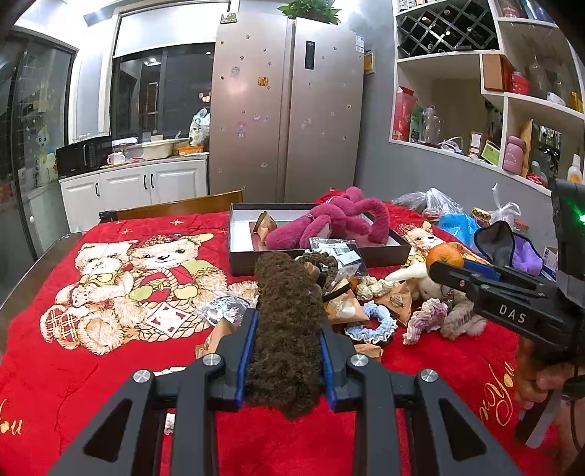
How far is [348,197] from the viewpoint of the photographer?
0.467 metres

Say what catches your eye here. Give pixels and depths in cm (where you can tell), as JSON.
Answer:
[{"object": "red blanket", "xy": [52, 375]}, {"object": "brown fuzzy toy", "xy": [287, 325], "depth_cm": 9.0}]

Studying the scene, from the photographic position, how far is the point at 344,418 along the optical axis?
151 mm

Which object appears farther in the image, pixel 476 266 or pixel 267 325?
pixel 476 266

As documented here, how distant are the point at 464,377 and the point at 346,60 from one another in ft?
5.106

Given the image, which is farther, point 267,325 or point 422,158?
point 422,158

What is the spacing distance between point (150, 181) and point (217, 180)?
2.156 ft

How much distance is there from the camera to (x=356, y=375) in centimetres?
7.0

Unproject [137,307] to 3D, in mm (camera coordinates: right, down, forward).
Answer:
(-196, 86, 239)

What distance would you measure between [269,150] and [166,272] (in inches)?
42.88

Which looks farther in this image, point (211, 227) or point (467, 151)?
point (467, 151)

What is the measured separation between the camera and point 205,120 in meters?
1.501

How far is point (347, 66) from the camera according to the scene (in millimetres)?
1122

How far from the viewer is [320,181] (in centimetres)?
141.1

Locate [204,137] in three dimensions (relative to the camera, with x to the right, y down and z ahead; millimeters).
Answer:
(-660, -774, 1585)

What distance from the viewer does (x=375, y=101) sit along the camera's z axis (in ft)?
3.968

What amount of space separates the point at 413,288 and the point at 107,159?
2.136 meters

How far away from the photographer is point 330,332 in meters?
0.093
